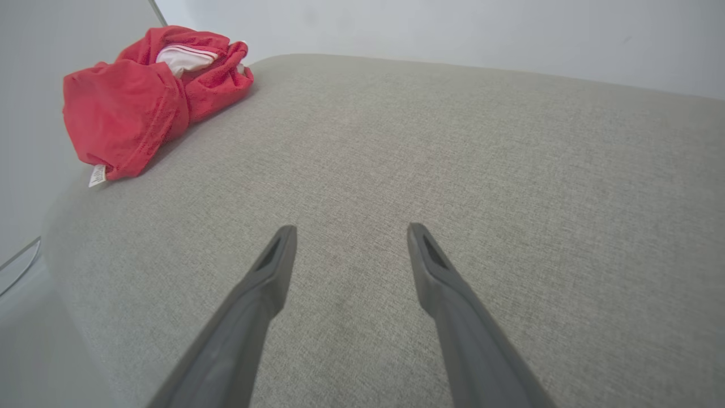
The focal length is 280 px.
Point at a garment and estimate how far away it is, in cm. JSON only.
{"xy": [124, 107], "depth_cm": 28.2}
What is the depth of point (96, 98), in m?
0.280
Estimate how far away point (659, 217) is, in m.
0.152
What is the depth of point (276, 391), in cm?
14.6
